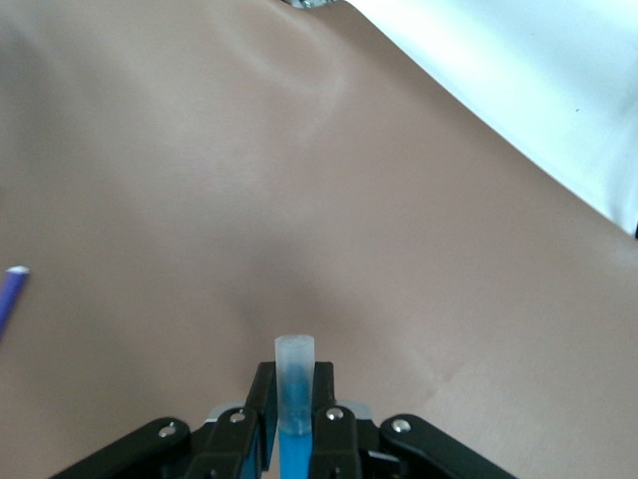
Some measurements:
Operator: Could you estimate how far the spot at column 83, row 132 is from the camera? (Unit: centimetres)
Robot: About 48.5 cm
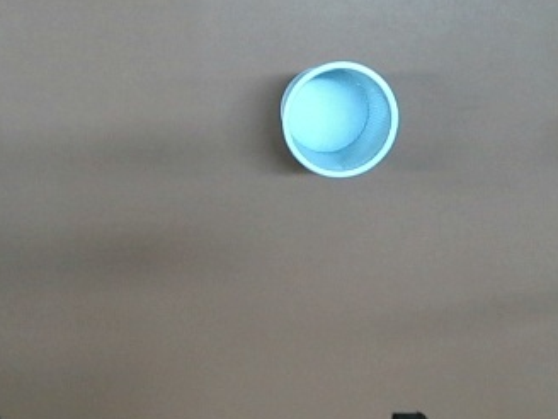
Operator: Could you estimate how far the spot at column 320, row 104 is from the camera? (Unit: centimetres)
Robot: About 59.7 cm
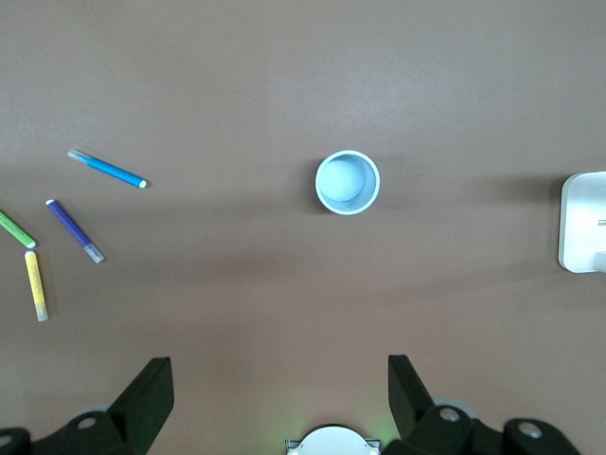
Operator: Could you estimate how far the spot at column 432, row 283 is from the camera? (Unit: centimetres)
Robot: About 64.4 cm
